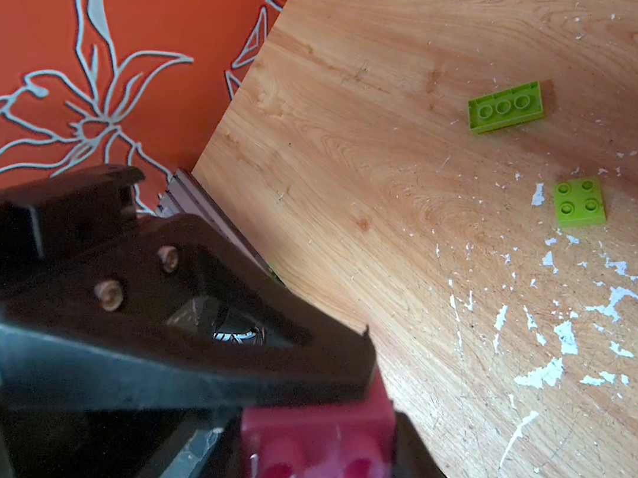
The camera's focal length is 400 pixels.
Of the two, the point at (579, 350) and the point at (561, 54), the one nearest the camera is the point at (579, 350).
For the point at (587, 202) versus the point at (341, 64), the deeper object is the point at (341, 64).
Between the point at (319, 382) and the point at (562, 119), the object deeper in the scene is the point at (562, 119).
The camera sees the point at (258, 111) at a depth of 614 mm.
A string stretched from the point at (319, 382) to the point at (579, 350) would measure 305 mm.
